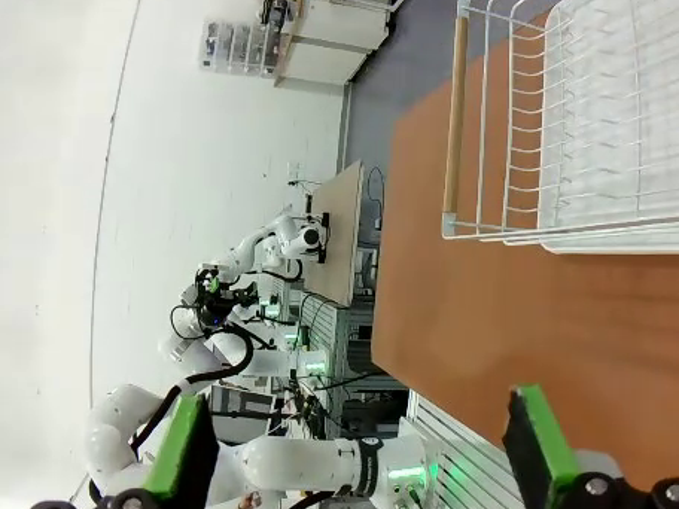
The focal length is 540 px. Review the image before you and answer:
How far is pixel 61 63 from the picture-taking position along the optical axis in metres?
4.97

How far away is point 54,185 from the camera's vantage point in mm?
5041

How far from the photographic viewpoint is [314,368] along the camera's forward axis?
2.19 meters

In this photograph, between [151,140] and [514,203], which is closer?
[514,203]

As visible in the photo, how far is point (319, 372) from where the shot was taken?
218.9cm

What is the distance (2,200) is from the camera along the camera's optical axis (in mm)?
4901

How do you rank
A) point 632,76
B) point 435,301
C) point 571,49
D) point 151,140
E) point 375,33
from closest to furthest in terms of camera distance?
1. point 632,76
2. point 571,49
3. point 435,301
4. point 375,33
5. point 151,140

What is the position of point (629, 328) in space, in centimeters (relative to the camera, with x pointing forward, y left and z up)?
(46.7, -28.1, -7.1)

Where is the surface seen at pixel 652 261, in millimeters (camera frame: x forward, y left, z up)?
(446, -293, -5)

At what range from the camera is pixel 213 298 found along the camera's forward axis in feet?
4.08

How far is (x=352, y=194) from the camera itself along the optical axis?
2.30m

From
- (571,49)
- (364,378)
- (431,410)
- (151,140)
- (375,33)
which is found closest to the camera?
(571,49)

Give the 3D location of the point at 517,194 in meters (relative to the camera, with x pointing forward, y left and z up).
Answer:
(0.703, -0.241, 0.083)

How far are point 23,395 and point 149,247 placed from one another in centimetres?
219.2

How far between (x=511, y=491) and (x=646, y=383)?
0.44m

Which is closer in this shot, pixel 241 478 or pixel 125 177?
pixel 241 478

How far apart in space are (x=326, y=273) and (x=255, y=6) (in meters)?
4.04

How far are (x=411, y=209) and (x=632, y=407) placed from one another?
2.328 feet

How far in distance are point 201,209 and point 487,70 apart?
4.98 m

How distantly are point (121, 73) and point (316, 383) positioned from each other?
14.492 feet

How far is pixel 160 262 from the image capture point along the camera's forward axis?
5369mm

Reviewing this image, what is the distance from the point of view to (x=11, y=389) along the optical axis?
16.357 feet
